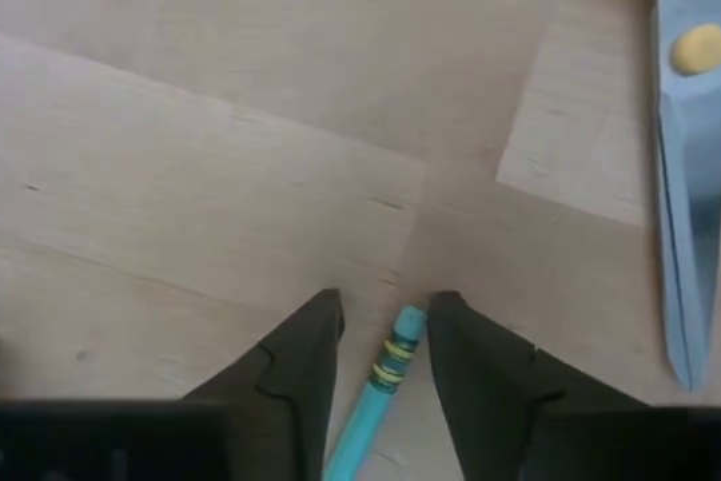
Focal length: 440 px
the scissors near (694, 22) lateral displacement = 6 cm right.
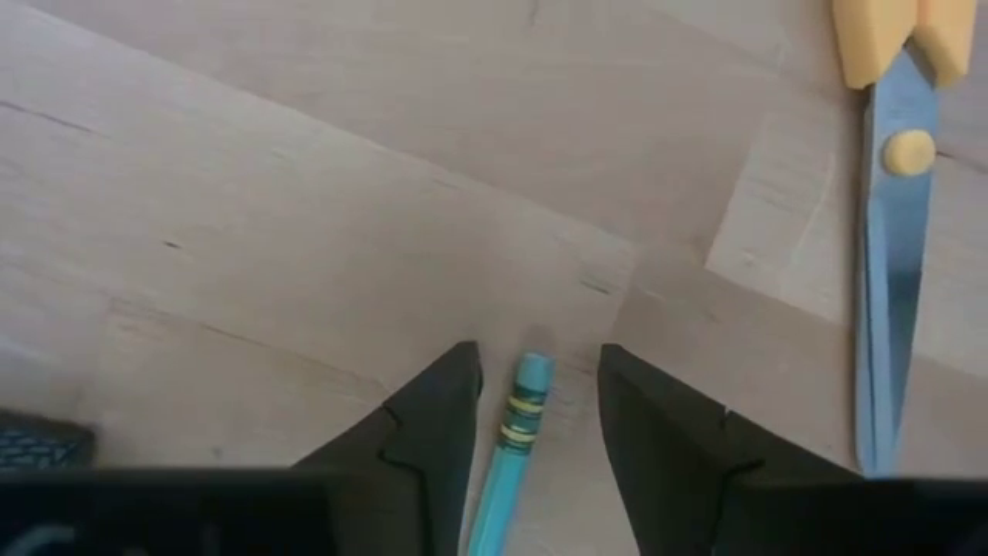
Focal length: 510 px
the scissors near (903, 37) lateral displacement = 7 cm right.
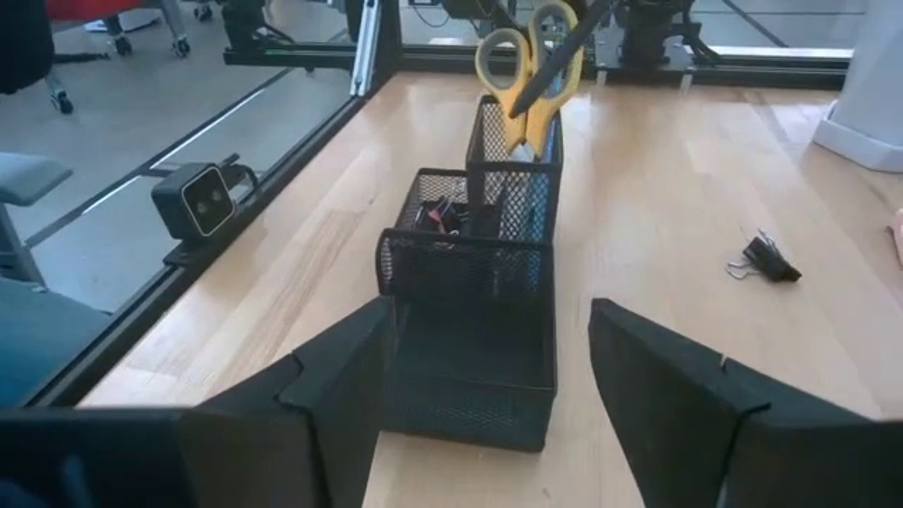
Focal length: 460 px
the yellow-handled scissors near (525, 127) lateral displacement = 4 cm right.
